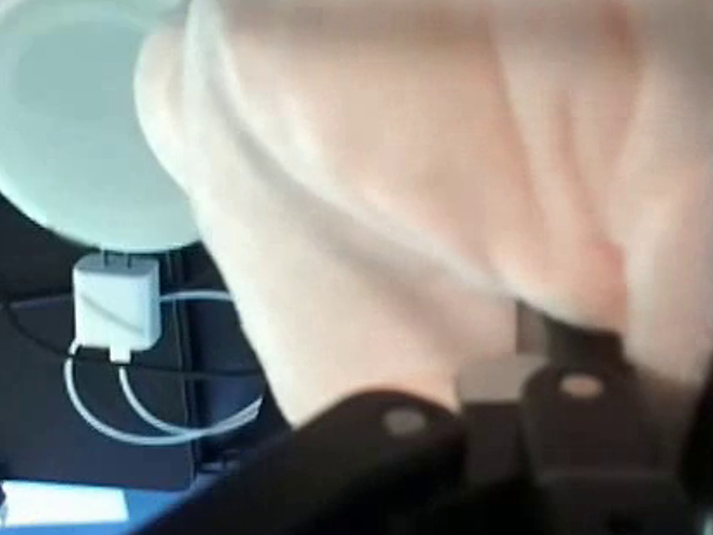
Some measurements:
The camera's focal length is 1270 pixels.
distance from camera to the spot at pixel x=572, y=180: 15 cm
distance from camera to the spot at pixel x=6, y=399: 75 cm
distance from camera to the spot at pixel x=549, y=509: 10 cm
